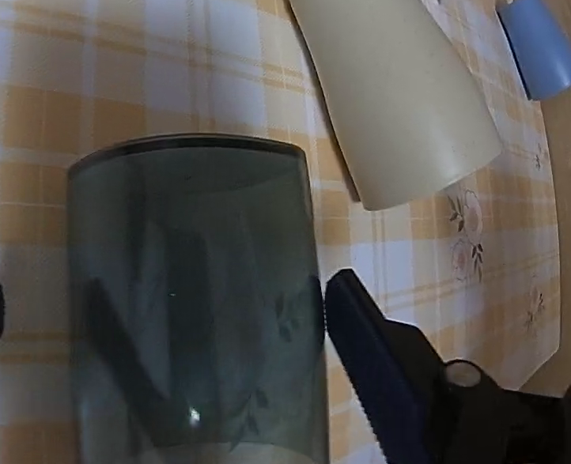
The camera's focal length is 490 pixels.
estimated depth of the surface at x=504, y=247:
38 centimeters
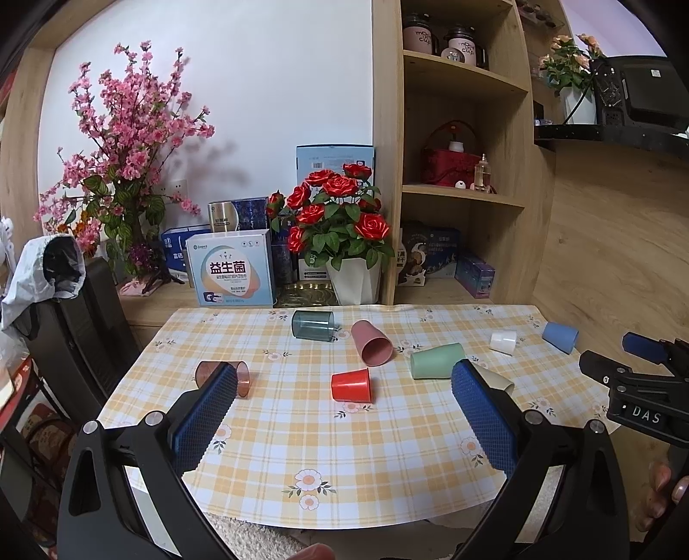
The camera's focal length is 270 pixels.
estimated depth of the surface at x=475, y=412:
9 centimeters
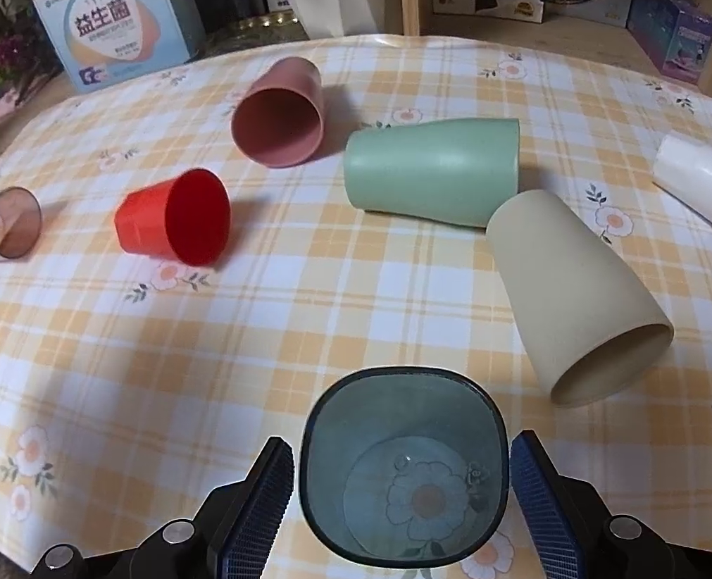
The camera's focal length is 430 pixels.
estimated depth of the surface at x=529, y=101:
37 centimeters
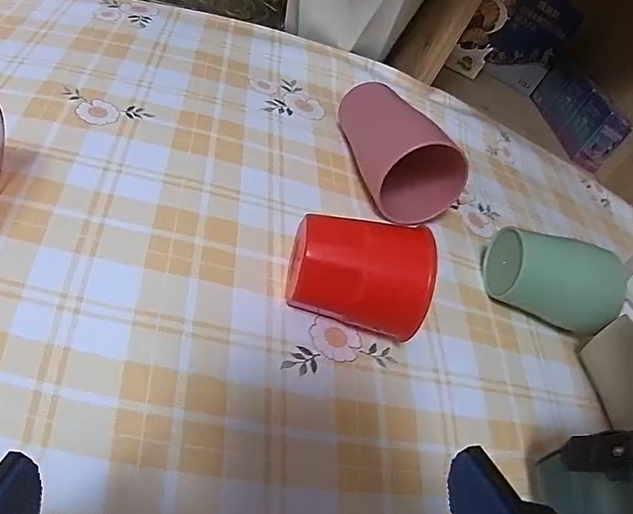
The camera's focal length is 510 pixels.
estimated depth of the checked tablecloth at x=81, y=337:
21 centimeters
